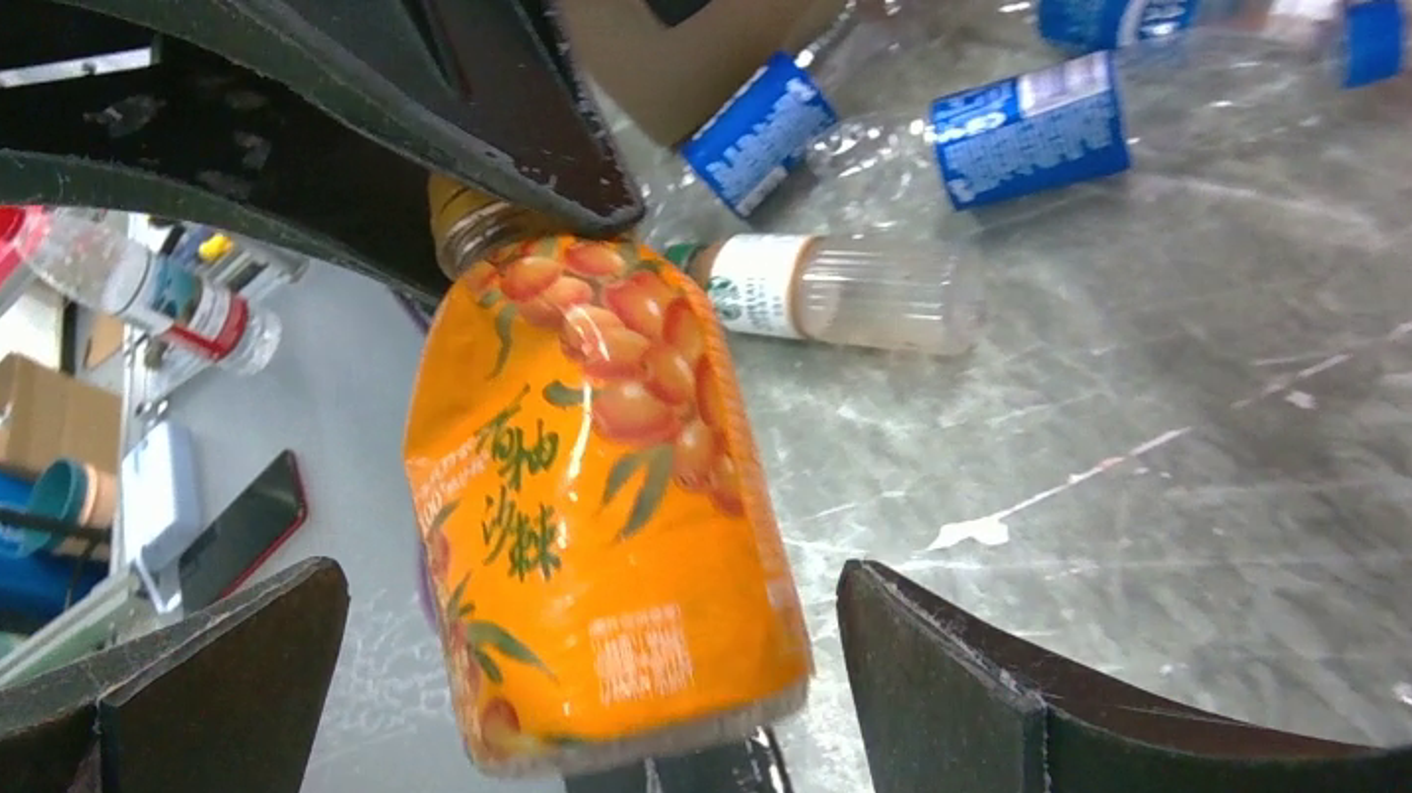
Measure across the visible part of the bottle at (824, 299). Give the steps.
Physical span ≈ 5.0 cm
Edge pixels: (820, 340), (831, 236)
Apparent span = √((831 − 820)² + (340 − 236)²) = 105 px
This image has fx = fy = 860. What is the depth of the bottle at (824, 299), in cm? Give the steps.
Depth = focal length × physical span ÷ apparent span = 860 × 5.0 ÷ 105 = 41.0 cm
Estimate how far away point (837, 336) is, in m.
0.426
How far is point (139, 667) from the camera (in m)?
0.093
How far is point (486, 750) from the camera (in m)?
0.133
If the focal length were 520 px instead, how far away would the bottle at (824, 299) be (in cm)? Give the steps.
Depth = focal length × physical span ÷ apparent span = 520 × 5.0 ÷ 105 = 24.8 cm
